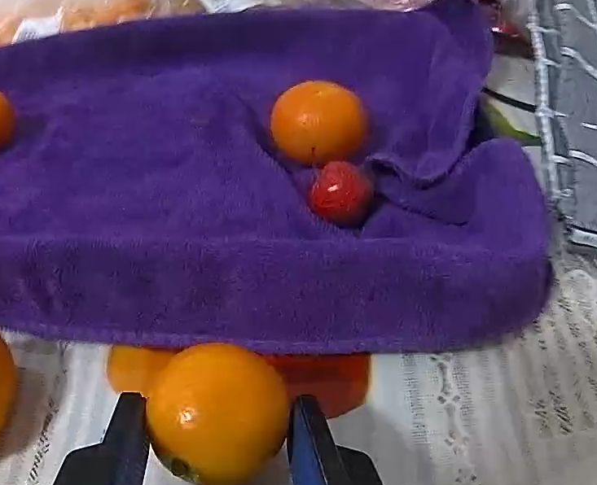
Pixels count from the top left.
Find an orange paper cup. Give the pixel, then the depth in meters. no orange paper cup in view
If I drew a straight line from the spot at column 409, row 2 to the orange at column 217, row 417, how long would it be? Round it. 0.30 m
